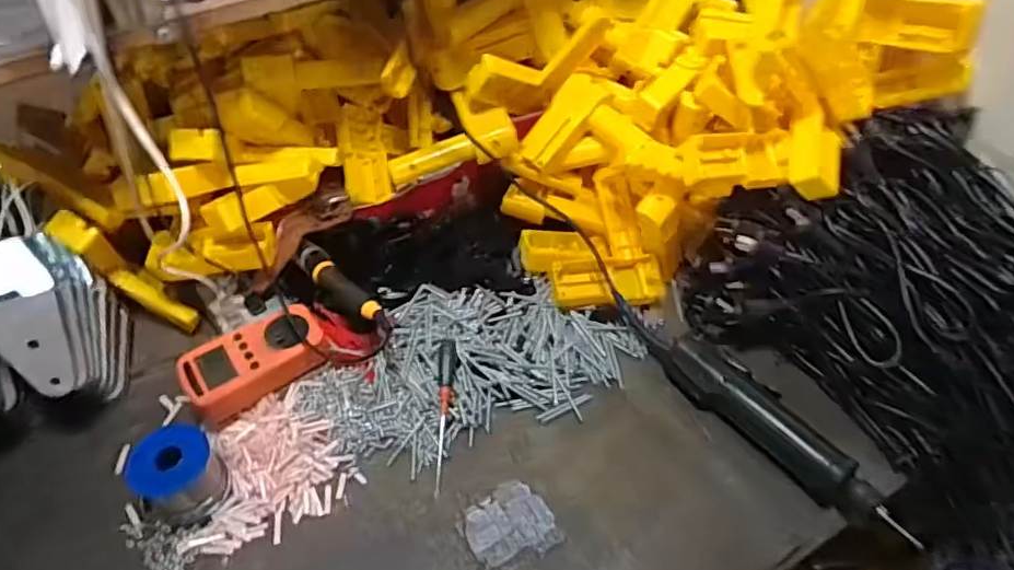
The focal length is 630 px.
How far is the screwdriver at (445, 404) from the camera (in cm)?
58.5
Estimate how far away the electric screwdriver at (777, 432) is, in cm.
57.5
